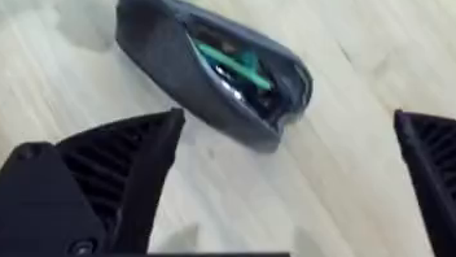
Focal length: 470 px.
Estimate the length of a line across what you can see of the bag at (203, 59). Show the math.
Real size: about 22.8 cm
Edges: (117, 10), (299, 115)
Apparent size = sqrt((299 - 117)^2 + (115 - 10)^2) = 210 px
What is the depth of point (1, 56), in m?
0.516
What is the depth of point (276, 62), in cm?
51.6
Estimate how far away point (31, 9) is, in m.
0.540
